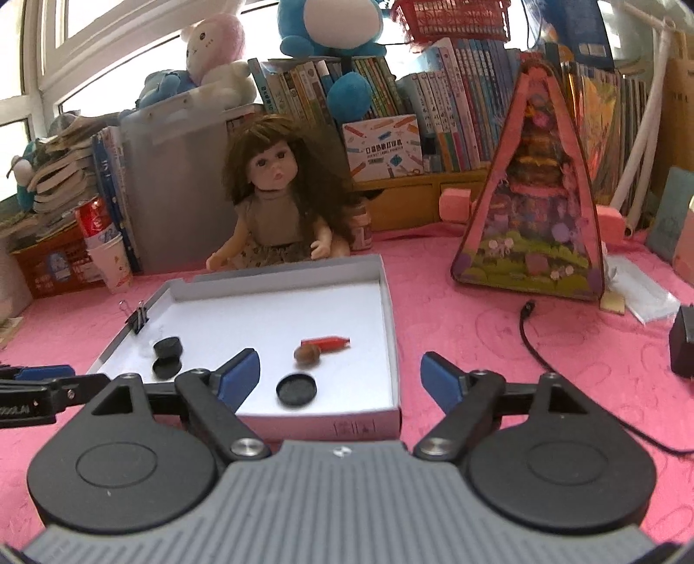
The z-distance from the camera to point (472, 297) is 33.9 cm.
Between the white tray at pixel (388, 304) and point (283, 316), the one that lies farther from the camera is point (283, 316).
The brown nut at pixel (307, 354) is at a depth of 28.2 cm.
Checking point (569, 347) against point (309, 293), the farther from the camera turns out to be point (309, 293).
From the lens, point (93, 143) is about 44.1 cm away.
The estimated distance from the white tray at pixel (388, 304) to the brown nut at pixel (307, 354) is 8.8 cm.
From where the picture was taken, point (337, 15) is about 41.6 cm away.
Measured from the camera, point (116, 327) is 39.0 cm away.
